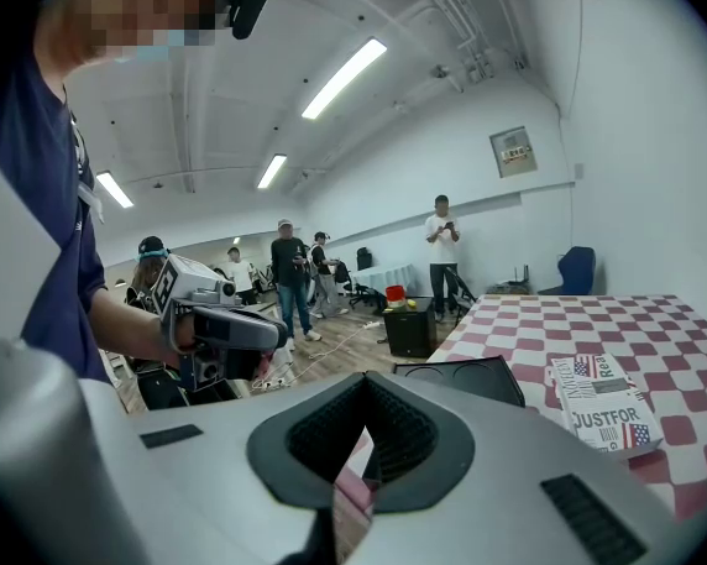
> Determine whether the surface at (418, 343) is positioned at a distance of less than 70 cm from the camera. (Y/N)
N
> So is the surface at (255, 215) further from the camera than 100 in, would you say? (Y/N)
Y
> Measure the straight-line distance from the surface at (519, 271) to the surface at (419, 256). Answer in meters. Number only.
1.549
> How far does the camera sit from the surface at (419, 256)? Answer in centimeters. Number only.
300.9
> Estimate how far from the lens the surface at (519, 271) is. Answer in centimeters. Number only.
184.5
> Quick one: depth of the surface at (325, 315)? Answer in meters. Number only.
3.562
